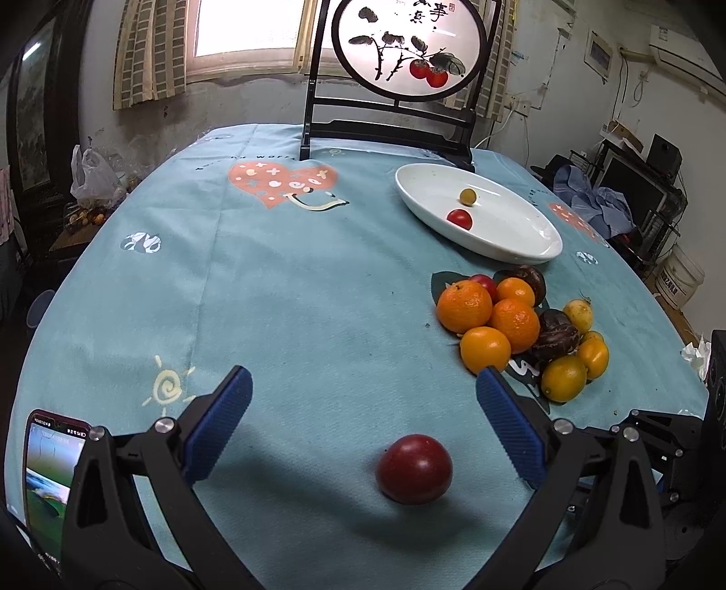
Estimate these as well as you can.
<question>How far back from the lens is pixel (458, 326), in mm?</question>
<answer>Maybe 198 millimeters.</answer>
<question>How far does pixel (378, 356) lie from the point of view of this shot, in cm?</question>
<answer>It's roughly 18.6 centimeters from the lens.</answer>
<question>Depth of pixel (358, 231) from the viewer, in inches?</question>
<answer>It's 11.4 inches away.</answer>
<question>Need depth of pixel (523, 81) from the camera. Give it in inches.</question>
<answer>35.6 inches or so.</answer>
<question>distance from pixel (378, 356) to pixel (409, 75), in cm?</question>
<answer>Looks like 52.6 centimeters.</answer>
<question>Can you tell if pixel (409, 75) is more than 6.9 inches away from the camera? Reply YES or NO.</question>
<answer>YES.</answer>
